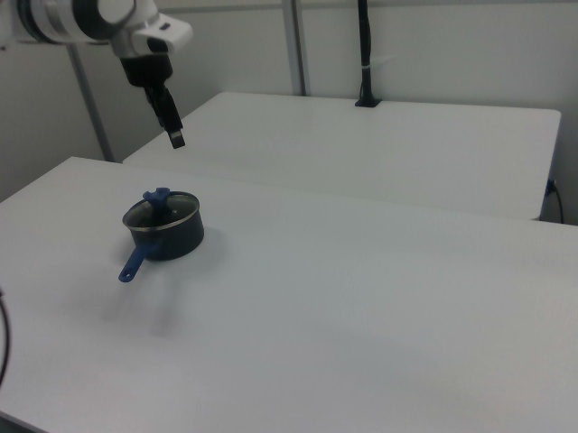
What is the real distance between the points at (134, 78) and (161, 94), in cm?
4.9
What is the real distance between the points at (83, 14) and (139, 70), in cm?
15.9
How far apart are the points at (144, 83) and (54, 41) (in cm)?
15.0
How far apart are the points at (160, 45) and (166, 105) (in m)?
0.096
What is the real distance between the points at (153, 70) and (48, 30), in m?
0.170
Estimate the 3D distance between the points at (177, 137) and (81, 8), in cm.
27.1
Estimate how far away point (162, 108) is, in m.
0.882
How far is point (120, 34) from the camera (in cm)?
82.6
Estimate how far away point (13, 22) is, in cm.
75.1
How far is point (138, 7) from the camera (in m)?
0.814
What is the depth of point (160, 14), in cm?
86.3
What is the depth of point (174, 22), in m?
0.852
